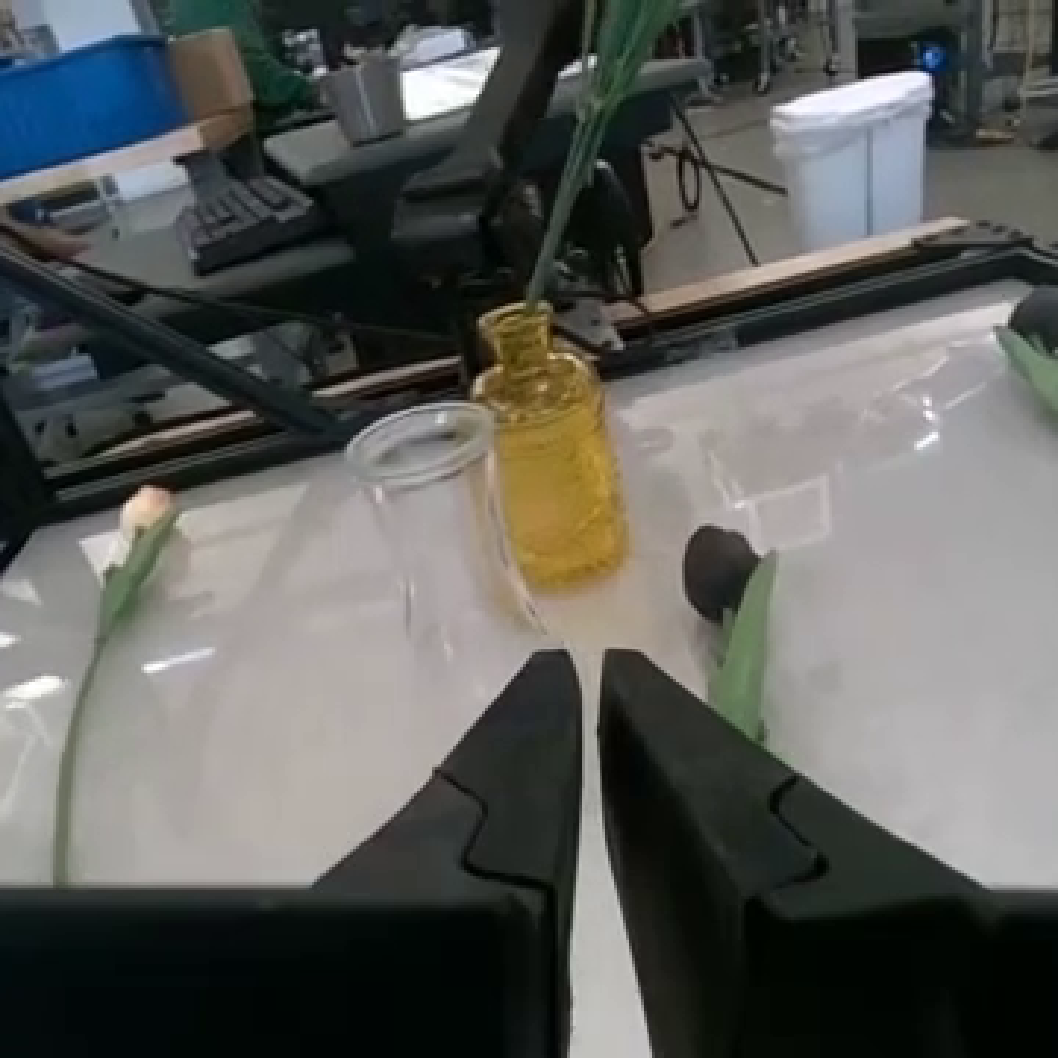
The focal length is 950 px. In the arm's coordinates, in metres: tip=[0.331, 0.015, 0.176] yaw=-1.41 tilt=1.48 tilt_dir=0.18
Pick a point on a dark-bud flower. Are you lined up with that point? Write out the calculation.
Dark-bud flower: at (727, 574)
Spot straight below the gripper: below the picture
Gap right in the picture ~ 0.050 m
Gap up in the picture ~ 0.252 m
Picture right, in the arm's axes = (cos(yaw), sin(yaw)) = (cos(-1.41), sin(-1.41)) = (0.160, -0.987)
Picture up, in the arm's axes = (-sin(yaw), cos(yaw)) = (0.987, 0.160)
Move = gap right * picture right + gap up * picture up = 0.050 * (0.160, -0.987) + 0.252 * (0.987, 0.160) = (0.257, -0.009) m
Goal = tip + move = (0.331, 0.015) + (0.257, -0.009) = (0.588, 0.006) m
Distance to move = sqrt(0.257**2 + (-0.009)**2) = 0.257 m
Lined up (within 0.02 m)? 0.257 >= 0.02, so no
